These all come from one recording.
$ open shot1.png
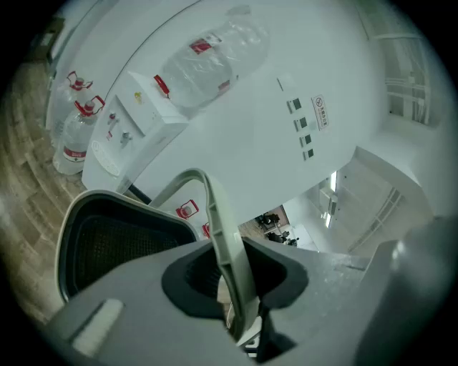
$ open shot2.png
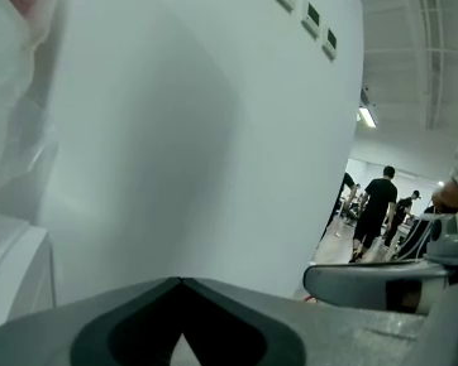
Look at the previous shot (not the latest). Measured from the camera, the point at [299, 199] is 3.87 meters away.
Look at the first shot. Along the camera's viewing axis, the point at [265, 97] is 0.50 meters out.
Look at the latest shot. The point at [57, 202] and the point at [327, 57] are 0.78 meters apart.
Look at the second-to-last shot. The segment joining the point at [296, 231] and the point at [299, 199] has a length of 1.62 meters.
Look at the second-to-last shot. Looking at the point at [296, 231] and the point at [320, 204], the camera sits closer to the point at [320, 204].
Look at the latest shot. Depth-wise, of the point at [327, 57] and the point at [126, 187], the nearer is the point at [126, 187].
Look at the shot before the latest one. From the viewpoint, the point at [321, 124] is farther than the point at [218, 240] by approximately 0.49 meters.
